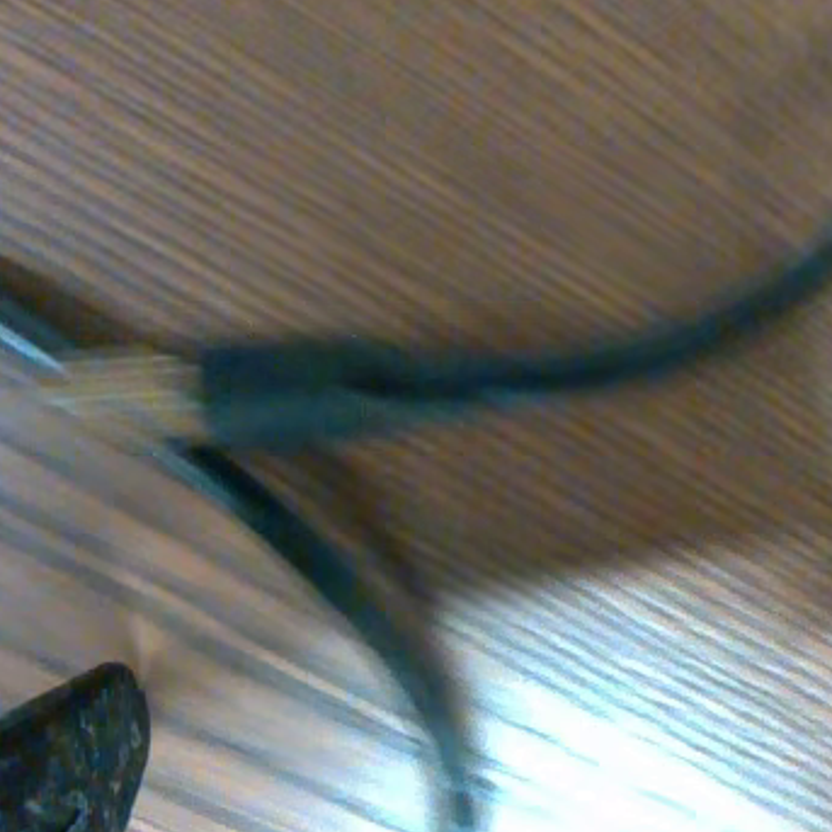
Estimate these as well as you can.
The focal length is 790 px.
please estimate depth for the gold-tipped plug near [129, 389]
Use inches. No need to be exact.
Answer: 4 inches
